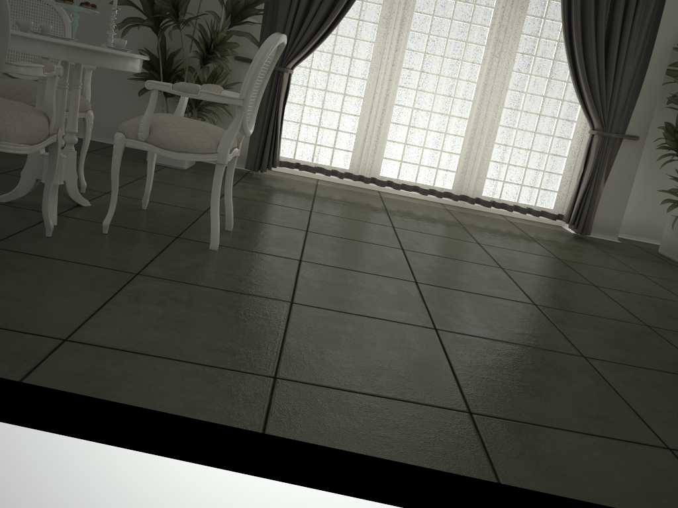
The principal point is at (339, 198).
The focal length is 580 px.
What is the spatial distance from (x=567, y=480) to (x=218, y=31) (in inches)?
151

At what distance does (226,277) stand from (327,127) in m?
2.92

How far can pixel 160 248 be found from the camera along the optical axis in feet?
8.70

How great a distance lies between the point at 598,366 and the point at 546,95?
129 inches

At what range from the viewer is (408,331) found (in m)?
2.26

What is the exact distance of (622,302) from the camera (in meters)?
3.31

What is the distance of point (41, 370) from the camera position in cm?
151

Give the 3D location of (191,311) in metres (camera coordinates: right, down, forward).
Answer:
(-0.52, 0.39, 2.05)

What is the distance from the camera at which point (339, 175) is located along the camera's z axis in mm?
5187

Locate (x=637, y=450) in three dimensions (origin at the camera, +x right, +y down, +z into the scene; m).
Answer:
(0.87, 0.74, 1.71)

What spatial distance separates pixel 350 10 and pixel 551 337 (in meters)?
3.39

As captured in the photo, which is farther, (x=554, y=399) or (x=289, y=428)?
(x=554, y=399)

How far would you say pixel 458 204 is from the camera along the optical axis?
5.58 metres

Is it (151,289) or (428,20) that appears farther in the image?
(428,20)

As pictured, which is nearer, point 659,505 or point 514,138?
point 659,505

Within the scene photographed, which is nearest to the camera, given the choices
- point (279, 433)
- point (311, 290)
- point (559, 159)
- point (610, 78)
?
point (279, 433)

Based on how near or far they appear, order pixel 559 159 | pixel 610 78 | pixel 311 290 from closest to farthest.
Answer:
pixel 311 290 → pixel 610 78 → pixel 559 159

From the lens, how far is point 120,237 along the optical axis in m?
2.70

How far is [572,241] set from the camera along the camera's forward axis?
4.96 m

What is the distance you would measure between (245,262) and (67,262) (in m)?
0.76

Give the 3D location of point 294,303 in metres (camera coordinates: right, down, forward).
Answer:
(-0.17, 0.41, 2.32)

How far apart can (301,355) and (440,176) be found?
140 inches

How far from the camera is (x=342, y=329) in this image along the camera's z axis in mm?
2156
